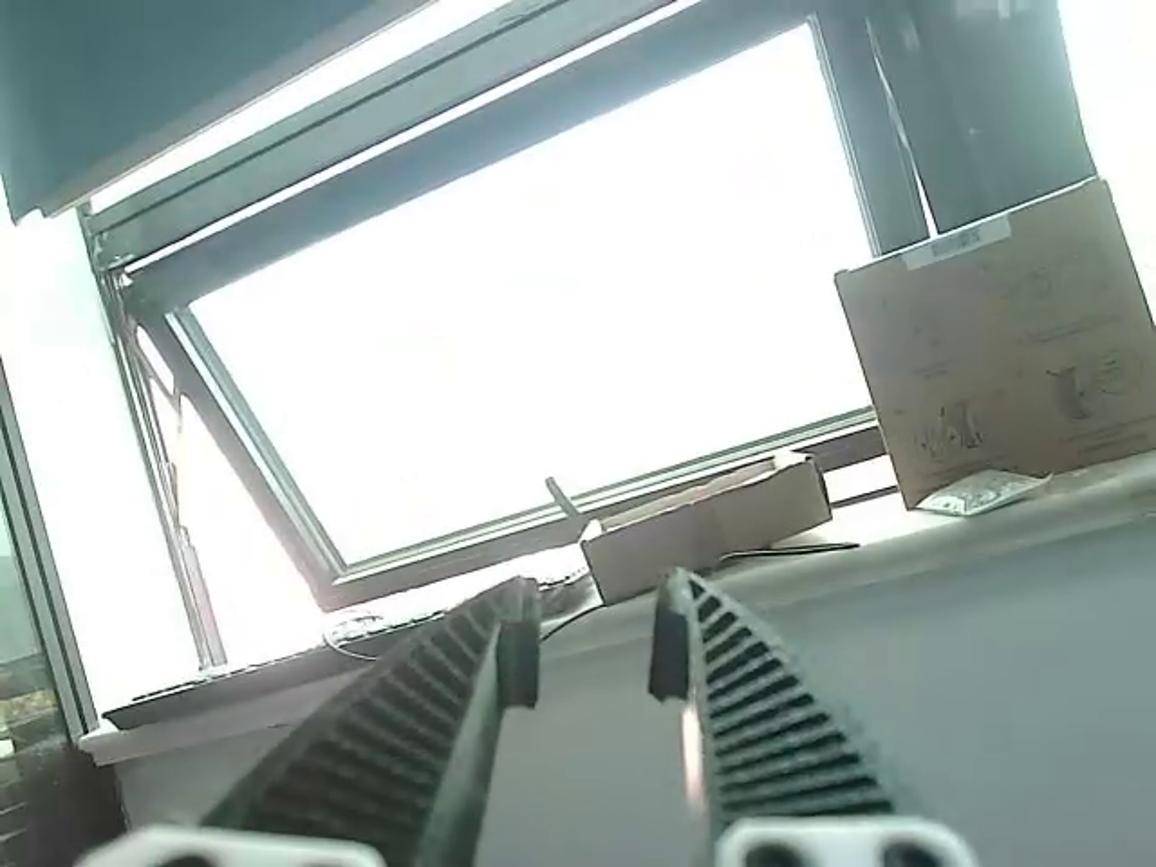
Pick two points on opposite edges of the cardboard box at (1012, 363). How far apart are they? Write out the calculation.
Physical size ~ 18.4 cm
Opposite edges: (966, 225), (1049, 474)
Apparent size = sqrt((1049 - 966)**2 + (474 - 225)**2) = 262 px
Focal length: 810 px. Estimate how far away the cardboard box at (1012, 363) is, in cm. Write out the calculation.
Distance from the camera = focal length * physical size / apparent size = 810 * 18.4 / 262 = 56.9 cm
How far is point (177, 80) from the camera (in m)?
0.773
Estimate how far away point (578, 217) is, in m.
0.864
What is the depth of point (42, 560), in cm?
88.5
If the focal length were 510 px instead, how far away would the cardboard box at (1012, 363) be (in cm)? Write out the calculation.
Distance from the camera = focal length * physical size / apparent size = 510 * 18.4 / 262 = 35.8 cm
